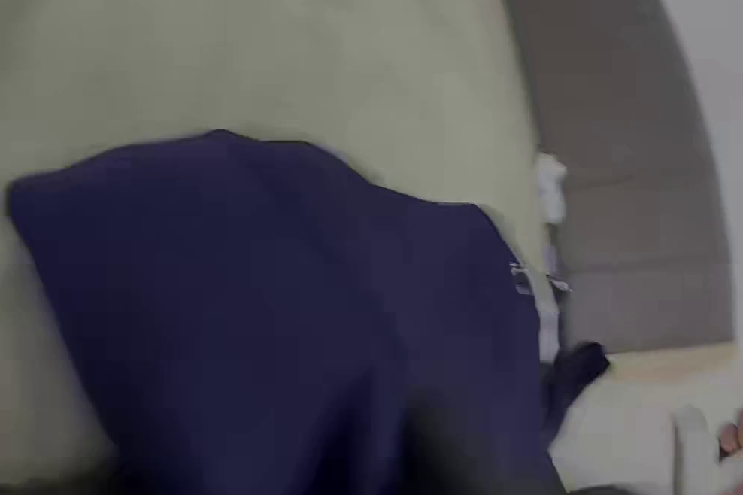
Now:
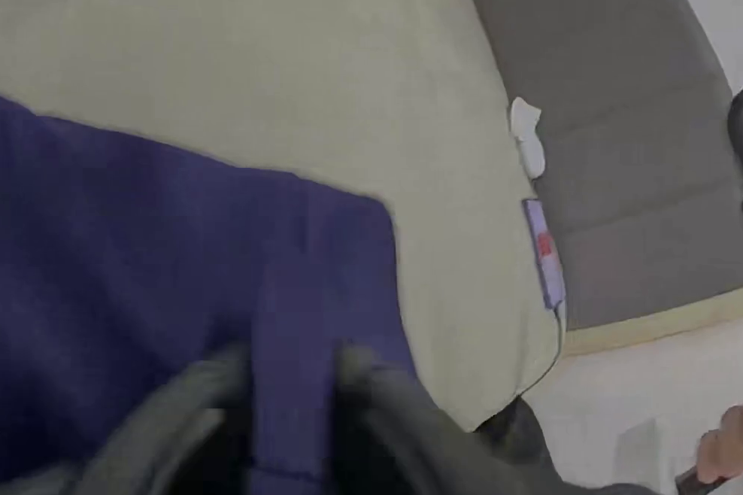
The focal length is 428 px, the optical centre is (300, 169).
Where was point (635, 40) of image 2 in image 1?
[654, 117]
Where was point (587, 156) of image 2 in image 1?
[597, 210]
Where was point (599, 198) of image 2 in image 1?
[602, 248]
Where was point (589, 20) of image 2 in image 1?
[617, 92]
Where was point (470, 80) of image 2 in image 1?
[520, 133]
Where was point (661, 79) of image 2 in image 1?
[670, 155]
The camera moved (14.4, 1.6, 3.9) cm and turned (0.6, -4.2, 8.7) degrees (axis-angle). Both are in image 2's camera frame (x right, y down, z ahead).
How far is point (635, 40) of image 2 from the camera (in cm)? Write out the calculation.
Same point in image 1: (654, 117)
Lens distortion: too large to triangulate
Estimated depth ~ 54.0 cm
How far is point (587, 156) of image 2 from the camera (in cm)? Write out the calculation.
Same point in image 1: (597, 210)
Lens distortion: too large to triangulate
Estimated depth ~ 58.9 cm
